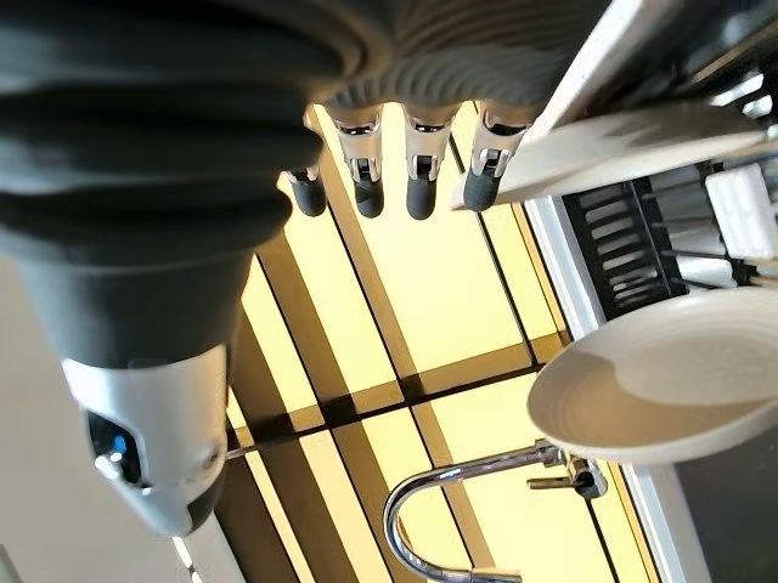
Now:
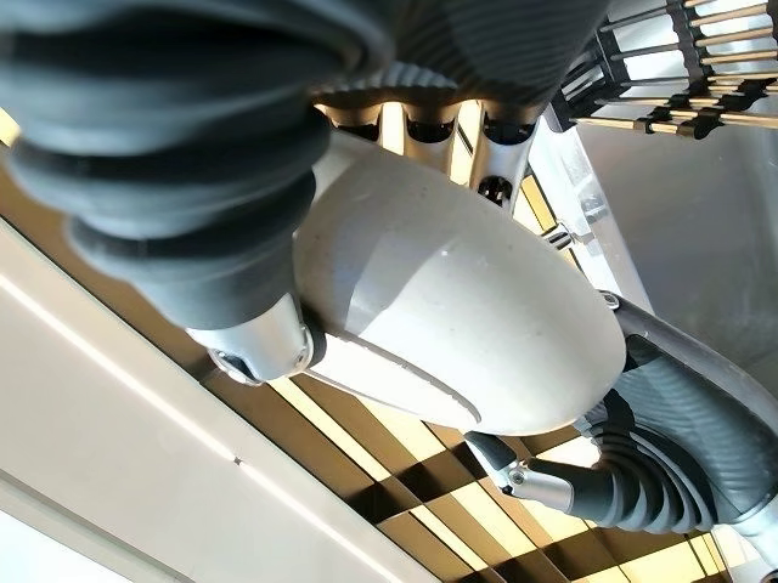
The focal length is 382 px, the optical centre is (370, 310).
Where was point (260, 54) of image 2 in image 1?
on the gripper
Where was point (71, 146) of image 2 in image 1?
moved
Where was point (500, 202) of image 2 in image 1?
moved
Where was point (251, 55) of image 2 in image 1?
on the gripper
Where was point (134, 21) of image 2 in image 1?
on the gripper
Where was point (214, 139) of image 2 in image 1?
on the gripper
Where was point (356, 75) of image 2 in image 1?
on the gripper
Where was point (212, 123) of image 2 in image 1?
on the gripper
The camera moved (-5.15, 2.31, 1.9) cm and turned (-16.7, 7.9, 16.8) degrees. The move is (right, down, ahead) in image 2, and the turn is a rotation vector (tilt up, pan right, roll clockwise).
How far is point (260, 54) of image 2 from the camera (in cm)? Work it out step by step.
In image 1: it moves with the camera, so can't triangulate
Depth by eye ≈ 4.8 cm
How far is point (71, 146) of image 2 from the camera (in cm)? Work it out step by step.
In image 1: it moved, so can't triangulate
Depth by eye ≈ 5.0 cm
